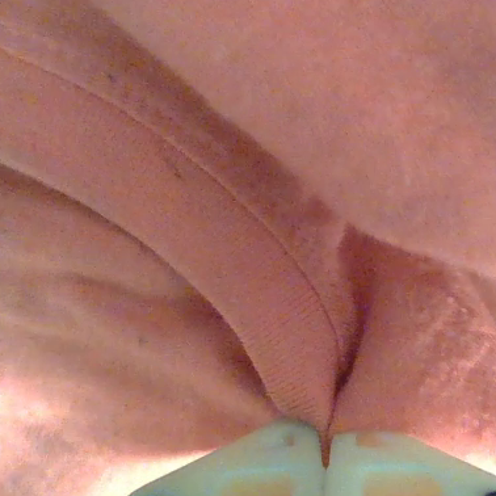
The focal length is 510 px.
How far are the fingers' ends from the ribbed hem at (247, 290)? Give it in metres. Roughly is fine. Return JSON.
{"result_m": 0.03}
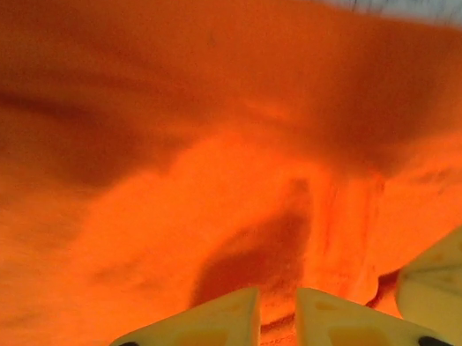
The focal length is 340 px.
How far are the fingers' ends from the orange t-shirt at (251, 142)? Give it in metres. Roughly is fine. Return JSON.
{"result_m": 0.07}
